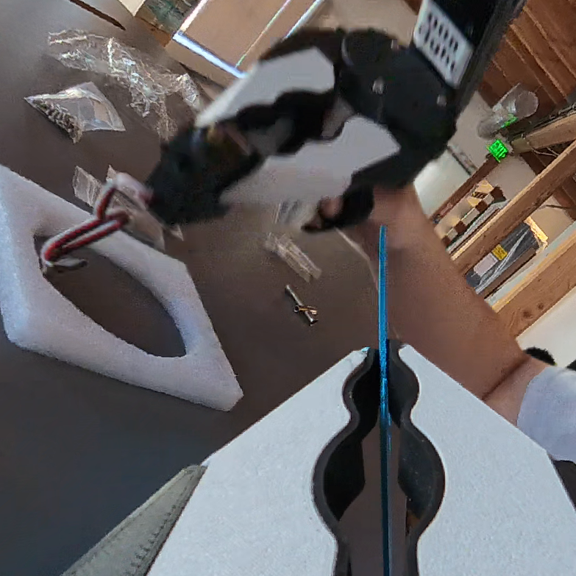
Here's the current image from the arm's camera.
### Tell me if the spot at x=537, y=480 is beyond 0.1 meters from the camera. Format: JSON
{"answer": false}

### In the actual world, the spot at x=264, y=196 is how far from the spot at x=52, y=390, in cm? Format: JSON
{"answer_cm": 12}

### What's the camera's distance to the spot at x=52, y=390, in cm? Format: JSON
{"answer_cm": 24}

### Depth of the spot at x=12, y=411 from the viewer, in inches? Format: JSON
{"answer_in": 9}

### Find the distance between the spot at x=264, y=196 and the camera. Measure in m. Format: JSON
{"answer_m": 0.29}

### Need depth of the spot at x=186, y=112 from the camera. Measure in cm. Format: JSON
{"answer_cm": 82}

